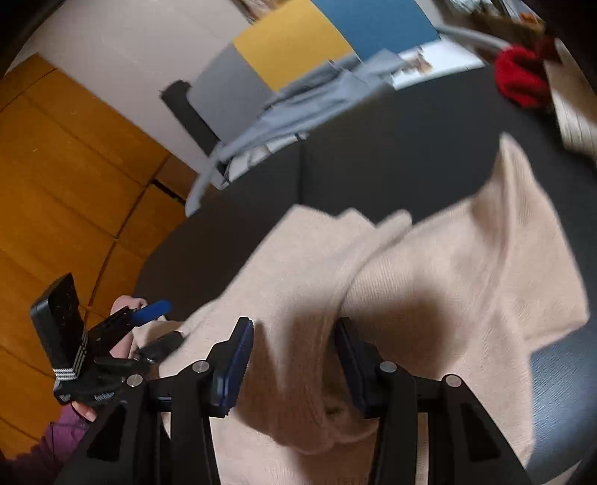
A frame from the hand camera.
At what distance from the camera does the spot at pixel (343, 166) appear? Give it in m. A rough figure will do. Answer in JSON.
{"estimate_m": 0.28}
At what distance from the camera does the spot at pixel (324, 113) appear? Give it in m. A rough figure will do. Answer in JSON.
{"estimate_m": 0.58}
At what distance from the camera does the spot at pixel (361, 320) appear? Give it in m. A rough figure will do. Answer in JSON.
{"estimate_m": 0.12}
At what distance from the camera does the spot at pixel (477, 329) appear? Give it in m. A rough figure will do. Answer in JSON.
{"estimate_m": 0.10}
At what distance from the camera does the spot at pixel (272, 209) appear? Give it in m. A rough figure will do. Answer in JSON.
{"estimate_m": 0.34}
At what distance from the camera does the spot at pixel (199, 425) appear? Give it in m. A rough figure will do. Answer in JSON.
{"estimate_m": 0.05}
